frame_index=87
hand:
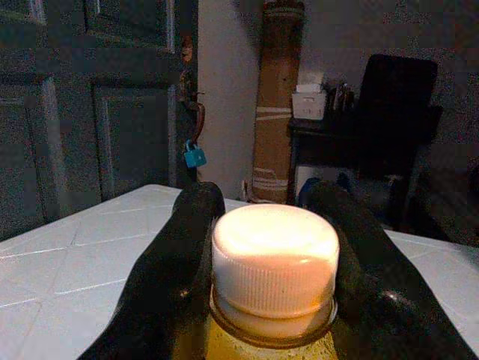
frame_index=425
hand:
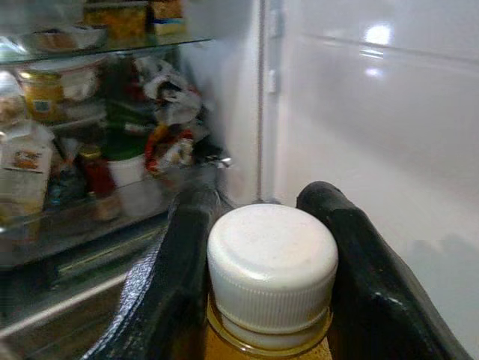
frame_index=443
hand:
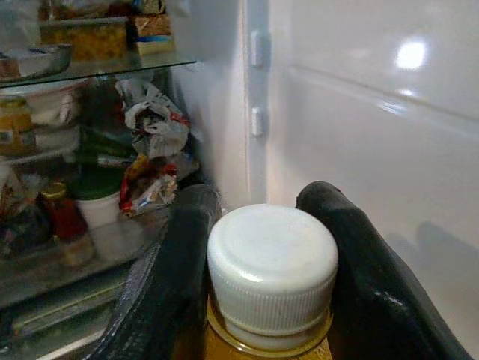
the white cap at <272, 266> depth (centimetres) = 6
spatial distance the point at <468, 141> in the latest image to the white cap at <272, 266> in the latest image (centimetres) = 13
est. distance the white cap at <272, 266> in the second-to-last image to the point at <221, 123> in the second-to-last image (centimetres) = 60
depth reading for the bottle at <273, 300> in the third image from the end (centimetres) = 6
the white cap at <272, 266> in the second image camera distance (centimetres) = 6
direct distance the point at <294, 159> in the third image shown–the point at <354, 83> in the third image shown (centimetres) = 12
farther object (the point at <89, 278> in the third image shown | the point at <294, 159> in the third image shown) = point at <89, 278> in the third image shown
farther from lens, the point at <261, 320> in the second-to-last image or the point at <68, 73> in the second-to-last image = point at <68, 73> in the second-to-last image
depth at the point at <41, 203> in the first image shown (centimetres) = 49
